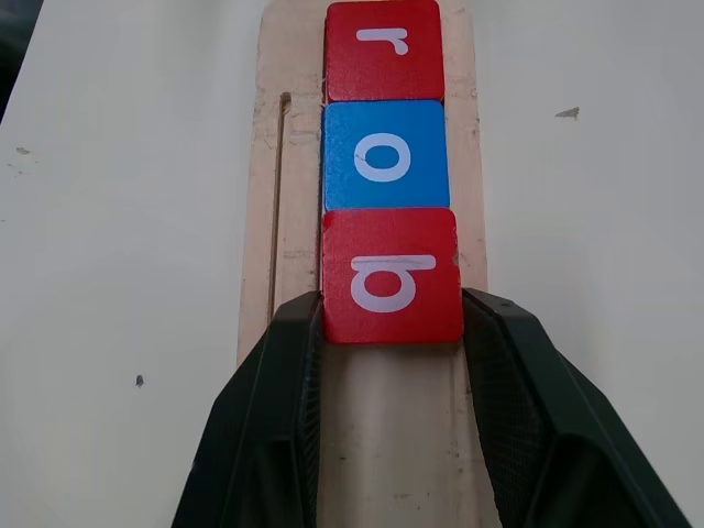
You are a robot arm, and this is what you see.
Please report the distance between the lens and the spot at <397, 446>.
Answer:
10.0 cm
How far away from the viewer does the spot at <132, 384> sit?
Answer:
11.5 cm
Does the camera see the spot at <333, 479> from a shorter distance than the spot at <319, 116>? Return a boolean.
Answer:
true
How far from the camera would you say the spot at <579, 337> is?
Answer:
11.4 cm
